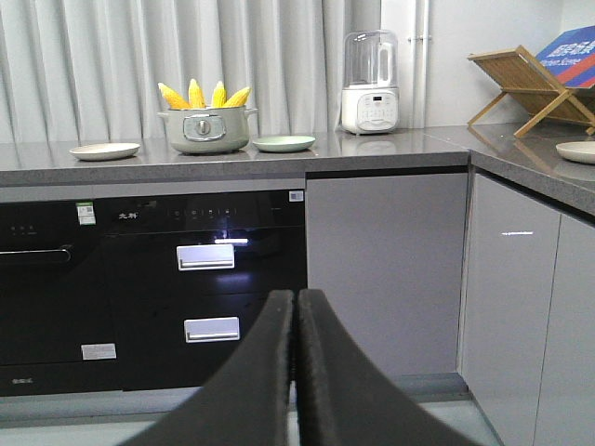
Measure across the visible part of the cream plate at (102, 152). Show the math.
Actual size ~ 18.9 cm
Endpoints: (70, 152), (137, 152)
Size in pixels = 137 - 70 = 67 px
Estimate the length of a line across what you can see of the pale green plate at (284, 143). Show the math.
Actual size ~ 18.5 cm
Endpoints: (253, 145), (313, 143)
Size in pixels = sqrt((313 - 253)**2 + (145 - 143)**2) = 60 px
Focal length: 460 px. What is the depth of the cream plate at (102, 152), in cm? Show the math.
Distance from the camera = focal length * actual size / size in pixels = 460 * 18.9 / 67 = 129.8 cm
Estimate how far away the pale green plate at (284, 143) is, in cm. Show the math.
Distance from the camera = focal length * actual size / size in pixels = 460 * 18.5 / 60 = 141.8 cm
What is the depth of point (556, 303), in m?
0.912
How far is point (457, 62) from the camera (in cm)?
183.6
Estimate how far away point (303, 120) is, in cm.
188.6
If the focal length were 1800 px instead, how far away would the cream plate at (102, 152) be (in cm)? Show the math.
Distance from the camera = focal length * actual size / size in pixels = 1800 * 18.9 / 67 = 507.8 cm
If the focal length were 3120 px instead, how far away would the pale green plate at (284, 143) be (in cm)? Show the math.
Distance from the camera = focal length * actual size / size in pixels = 3120 * 18.5 / 60 = 962.0 cm
